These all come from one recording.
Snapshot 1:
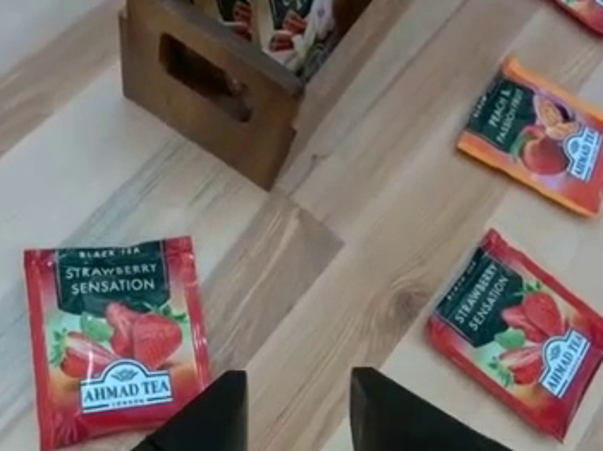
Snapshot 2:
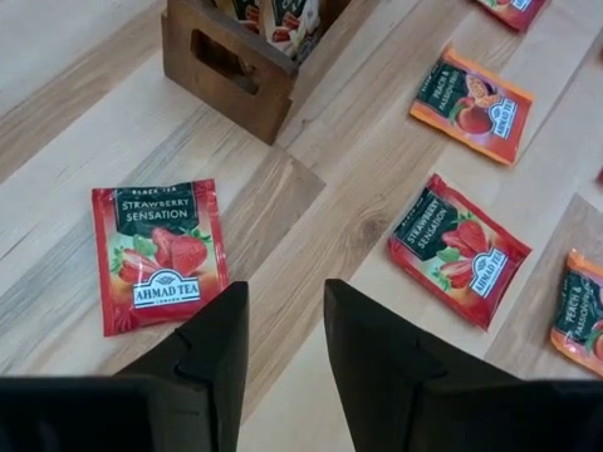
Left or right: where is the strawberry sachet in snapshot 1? right
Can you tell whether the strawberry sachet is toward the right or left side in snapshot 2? left
